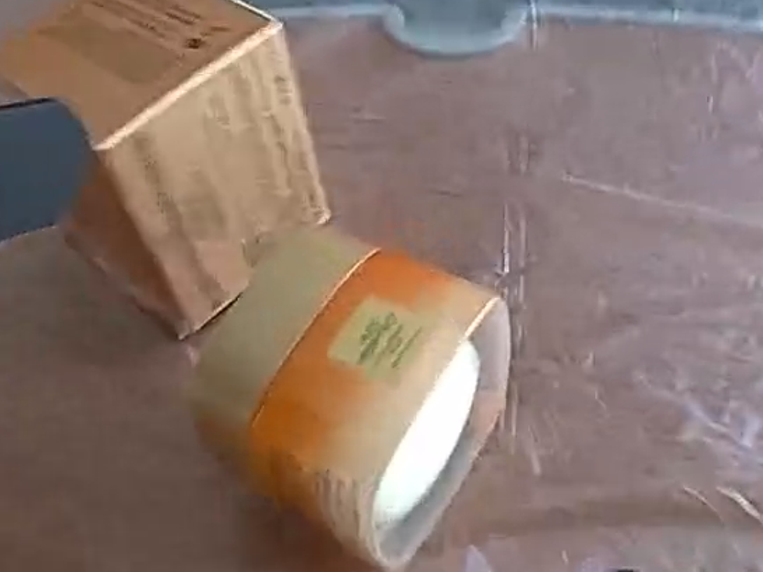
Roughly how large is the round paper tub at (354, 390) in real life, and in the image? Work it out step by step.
Real size ≈ 4.4 cm
Opposite edges: (273, 502), (425, 263)
Size in the image = √((425 - 273)² + (502 - 263)²) = 283 px
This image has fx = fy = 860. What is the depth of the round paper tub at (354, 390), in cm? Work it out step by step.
Distance from the camera = focal length × real size / size in the image = 860 × 4.4 / 283 = 13.4 cm
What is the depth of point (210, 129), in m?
0.156
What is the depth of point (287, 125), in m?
0.170
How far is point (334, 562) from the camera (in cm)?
15.3
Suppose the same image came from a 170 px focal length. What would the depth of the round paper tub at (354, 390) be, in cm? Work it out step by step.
Distance from the camera = focal length × real size / size in the image = 170 × 4.4 / 283 = 2.6 cm
